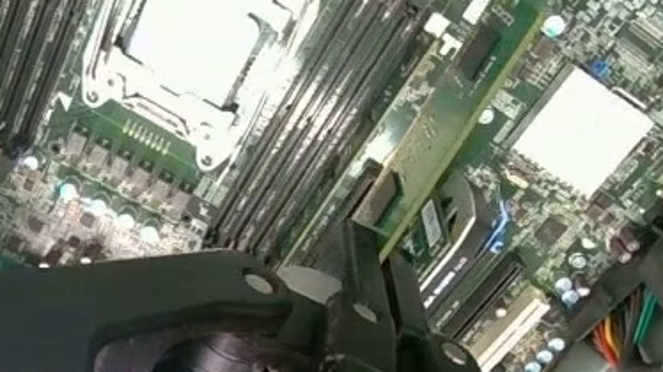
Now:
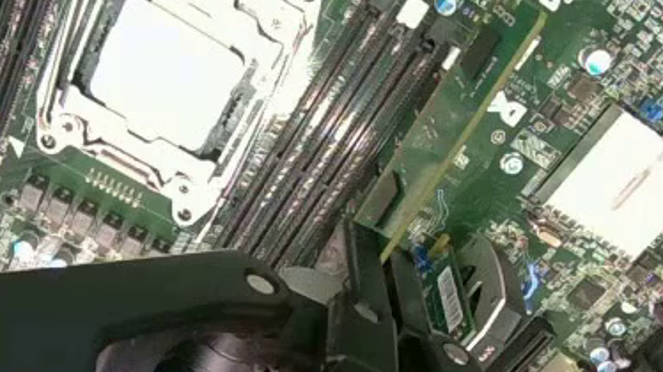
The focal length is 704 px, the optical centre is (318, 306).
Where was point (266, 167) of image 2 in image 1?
[277, 118]
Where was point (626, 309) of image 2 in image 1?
[586, 244]
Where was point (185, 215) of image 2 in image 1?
[207, 161]
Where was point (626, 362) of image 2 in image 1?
[586, 290]
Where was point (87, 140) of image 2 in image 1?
[126, 95]
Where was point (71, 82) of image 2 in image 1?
[114, 44]
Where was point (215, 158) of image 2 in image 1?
[234, 110]
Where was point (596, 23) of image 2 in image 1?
out of view
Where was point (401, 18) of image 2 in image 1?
out of view
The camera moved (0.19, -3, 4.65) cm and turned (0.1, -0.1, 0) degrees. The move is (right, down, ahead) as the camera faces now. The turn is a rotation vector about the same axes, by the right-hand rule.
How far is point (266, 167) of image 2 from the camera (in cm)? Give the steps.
Match in image 1: (277, 118)
Lens distortion: small
Corrected for the turn = (277, 118) rotated by (-0.1, 0.1, 0) degrees = (278, 119)
Shift in y = 119 − 167 = -48 px
Pixels from centre = 119 − 306 = -187 px
Depth = (focal length × move down − pixels from centre × move ahead) ÷ shift = (704 × (-3) − (-187) × 4.65) ÷ (-48) = (-2112 − (-869.55)) ÷ (-48) = -1242.45 ÷ (-48) = 25.9 cm
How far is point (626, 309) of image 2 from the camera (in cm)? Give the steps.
Match in image 1: (586, 244)
Lens distortion: small
Corrected for the turn = (586, 244) rotated by (-0.1, 0.1, 0) degrees = (587, 245)
Shift in y = 245 − 309 = -64 px
Pixels from centre = 245 − 306 = -61 px
Depth = (focal length × move down − pixels from centre × move ahead) ÷ shift = (704 × (-3) − (-61) × 4.65) ÷ (-64) = (-2112 − (-283.65)) ÷ (-64) = -1828.35 ÷ (-64) = 28.6 cm
